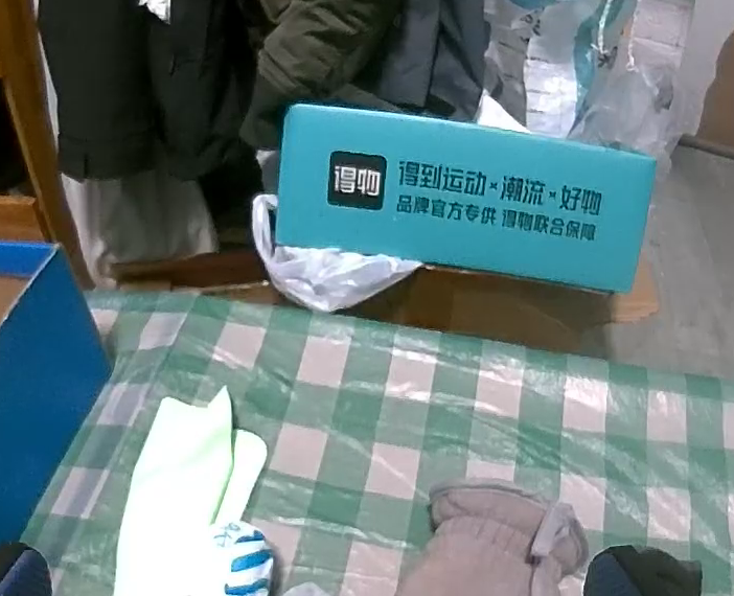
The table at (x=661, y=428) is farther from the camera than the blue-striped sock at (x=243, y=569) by 4.6 in.
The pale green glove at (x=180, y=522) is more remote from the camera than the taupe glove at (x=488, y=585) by 1.7 in.
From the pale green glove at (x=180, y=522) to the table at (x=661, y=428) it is 12.3 in.
